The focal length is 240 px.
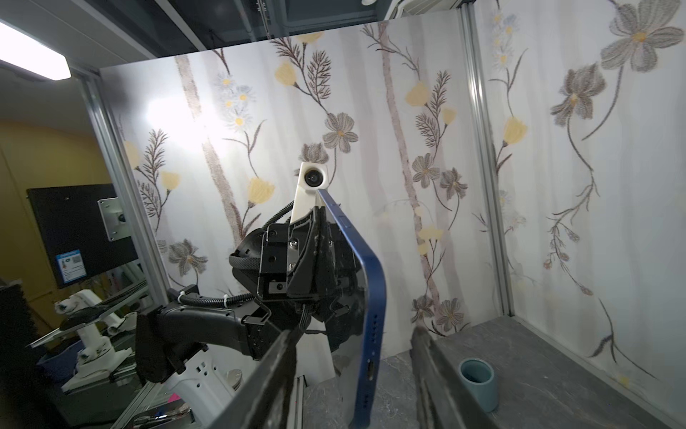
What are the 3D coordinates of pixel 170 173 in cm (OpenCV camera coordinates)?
(-49.0, -8.0, 65.3)

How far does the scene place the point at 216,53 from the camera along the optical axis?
64.5 cm

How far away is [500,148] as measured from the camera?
0.75 metres

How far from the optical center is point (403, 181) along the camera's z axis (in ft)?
2.53

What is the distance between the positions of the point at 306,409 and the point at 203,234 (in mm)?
535

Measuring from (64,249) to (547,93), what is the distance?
4.003ft

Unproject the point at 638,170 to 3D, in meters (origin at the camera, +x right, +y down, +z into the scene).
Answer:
(0.541, -0.061, 0.457)

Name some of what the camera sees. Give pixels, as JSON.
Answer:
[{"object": "teal cup", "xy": [478, 383]}]

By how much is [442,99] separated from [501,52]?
0.587ft

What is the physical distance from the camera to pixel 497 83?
0.70 metres

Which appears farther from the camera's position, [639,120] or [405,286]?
[405,286]

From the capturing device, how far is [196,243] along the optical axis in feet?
2.24

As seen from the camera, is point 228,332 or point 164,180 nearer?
point 228,332

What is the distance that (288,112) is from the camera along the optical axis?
0.69 m

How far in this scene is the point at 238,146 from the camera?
26.63 inches

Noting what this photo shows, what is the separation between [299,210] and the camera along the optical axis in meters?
0.27

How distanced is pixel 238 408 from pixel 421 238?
0.79 m

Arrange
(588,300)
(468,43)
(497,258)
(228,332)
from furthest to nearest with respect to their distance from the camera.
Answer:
(497,258)
(468,43)
(588,300)
(228,332)
